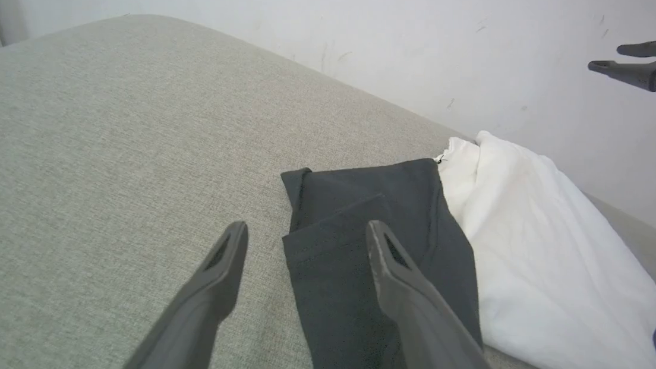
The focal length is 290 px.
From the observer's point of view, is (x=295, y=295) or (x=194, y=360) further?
(x=295, y=295)

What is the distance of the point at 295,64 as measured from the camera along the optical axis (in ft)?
1.351

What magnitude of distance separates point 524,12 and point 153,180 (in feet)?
1.869

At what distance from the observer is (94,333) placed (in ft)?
0.421

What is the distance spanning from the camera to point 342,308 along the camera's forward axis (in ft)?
0.508

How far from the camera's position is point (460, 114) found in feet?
1.906

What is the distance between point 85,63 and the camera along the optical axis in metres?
0.260

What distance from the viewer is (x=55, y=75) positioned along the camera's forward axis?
23.5 centimetres

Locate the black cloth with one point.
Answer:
(355, 243)

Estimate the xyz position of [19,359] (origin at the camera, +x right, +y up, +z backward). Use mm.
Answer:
(-138, -78, -116)

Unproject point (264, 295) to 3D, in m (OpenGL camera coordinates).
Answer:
(-0.035, -0.062, -0.160)

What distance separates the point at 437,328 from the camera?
0.212 ft

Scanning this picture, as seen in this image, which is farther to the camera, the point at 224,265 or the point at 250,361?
the point at 250,361

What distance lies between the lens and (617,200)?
0.624m

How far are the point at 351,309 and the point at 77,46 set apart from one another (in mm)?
365

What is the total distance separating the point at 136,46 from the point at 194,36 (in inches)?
3.42

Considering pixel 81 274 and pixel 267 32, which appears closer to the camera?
pixel 81 274

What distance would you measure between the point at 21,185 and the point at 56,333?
9.6 cm
